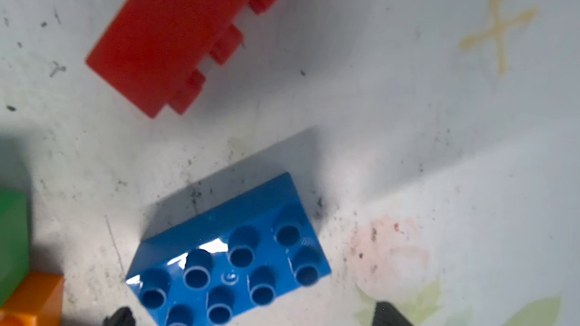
From the end effector fingertips to the dark blue lego brick at pixel (213, 268) it is 1.8 centimeters.
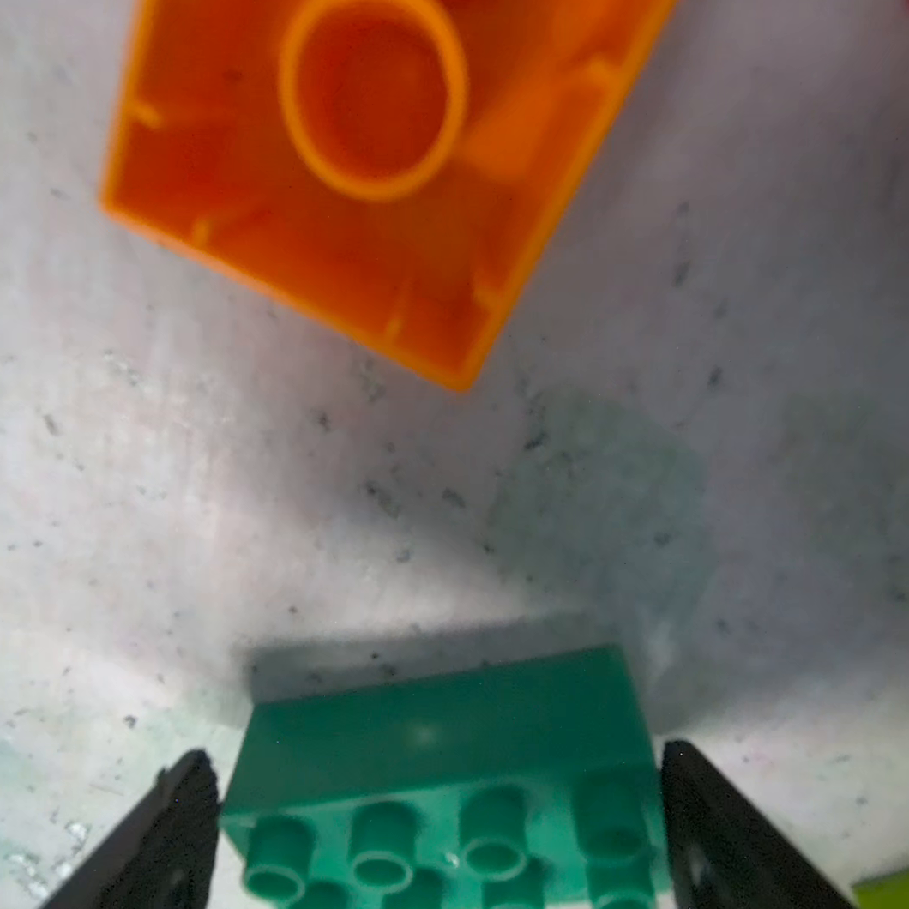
From the end effector fingertips to the green brick at pixel (469, 791) it is 1.9 centimeters.
